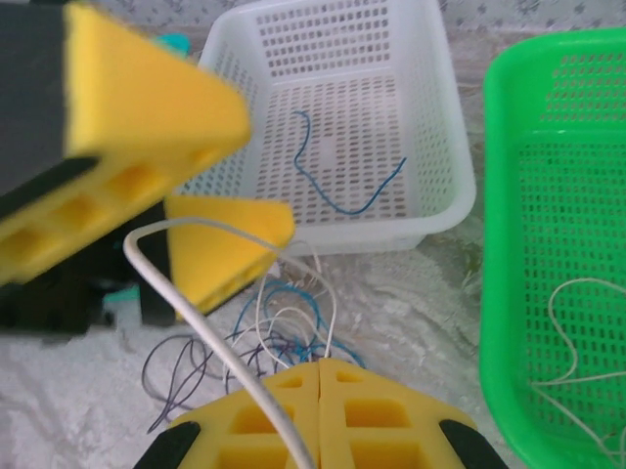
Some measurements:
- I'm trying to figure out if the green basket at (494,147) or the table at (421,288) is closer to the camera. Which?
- the green basket
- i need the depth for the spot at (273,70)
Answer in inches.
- 20.7 inches
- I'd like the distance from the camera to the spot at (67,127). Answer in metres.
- 0.067 metres
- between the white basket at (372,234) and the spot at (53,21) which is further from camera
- the white basket at (372,234)
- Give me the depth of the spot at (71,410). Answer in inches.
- 14.5 inches
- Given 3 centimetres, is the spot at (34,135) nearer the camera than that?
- nope
